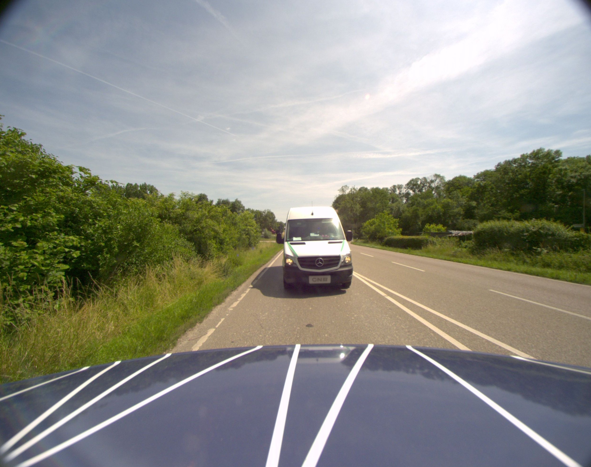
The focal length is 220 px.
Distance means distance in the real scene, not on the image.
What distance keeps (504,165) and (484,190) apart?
8.43 metres

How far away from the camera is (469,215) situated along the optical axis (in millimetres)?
57783

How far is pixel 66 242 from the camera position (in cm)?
482

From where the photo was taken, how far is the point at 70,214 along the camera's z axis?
5075mm

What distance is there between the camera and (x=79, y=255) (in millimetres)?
5035

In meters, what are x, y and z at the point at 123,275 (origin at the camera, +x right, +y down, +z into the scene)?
(-5.20, 1.28, 6.59)

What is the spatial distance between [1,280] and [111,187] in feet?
9.44

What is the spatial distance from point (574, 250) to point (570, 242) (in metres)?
0.55

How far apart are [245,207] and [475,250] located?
71.3 m

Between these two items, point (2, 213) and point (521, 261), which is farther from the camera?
point (521, 261)

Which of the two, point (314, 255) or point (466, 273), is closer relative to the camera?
point (314, 255)

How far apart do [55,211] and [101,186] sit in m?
1.34

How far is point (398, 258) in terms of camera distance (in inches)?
578

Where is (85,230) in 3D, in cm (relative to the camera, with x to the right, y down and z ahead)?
(-562, -8, 584)

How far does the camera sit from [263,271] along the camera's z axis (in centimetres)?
1008

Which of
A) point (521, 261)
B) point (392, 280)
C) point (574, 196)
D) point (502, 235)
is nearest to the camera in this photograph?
point (392, 280)

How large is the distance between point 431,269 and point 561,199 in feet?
168

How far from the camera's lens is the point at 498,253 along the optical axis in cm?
1200

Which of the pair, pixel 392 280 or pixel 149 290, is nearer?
pixel 149 290

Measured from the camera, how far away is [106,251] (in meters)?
5.06

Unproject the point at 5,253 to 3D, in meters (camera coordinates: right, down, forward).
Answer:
(-4.69, 0.32, 3.55)

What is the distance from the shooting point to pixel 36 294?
372cm

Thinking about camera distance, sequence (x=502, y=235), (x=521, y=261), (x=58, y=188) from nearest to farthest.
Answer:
(x=58, y=188) → (x=521, y=261) → (x=502, y=235)
